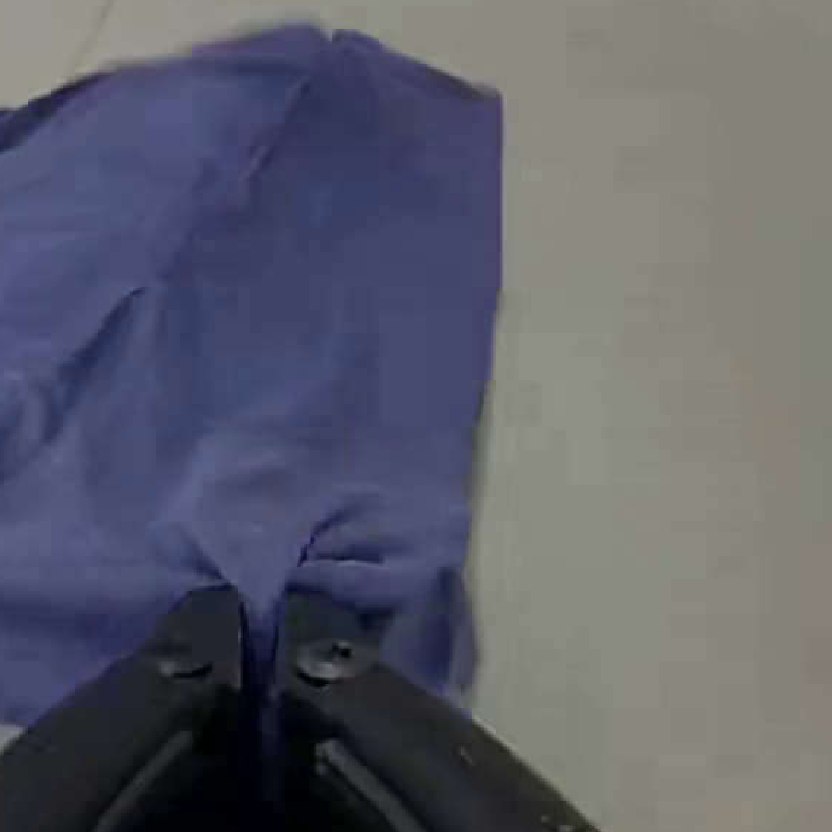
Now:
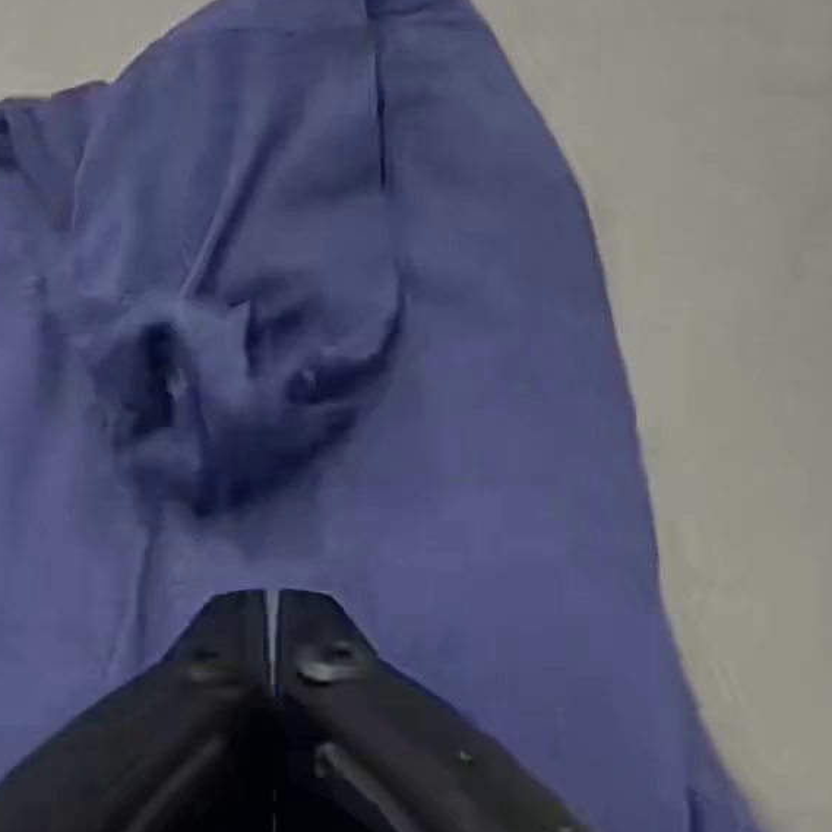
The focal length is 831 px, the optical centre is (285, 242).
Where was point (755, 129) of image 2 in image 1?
[696, 648]
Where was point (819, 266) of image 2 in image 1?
[695, 824]
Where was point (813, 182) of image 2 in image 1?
[733, 722]
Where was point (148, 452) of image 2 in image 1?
out of view
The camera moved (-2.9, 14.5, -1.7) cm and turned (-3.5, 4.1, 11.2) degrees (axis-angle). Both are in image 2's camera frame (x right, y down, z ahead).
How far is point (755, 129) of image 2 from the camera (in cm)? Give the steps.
Match in image 1: (696, 648)
Lens distortion: too large to triangulate
Depth by eye ≈ 29.0 cm
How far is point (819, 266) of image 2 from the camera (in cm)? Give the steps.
Match in image 1: (695, 824)
Lens distortion: too large to triangulate
Depth by eye ≈ 25.1 cm
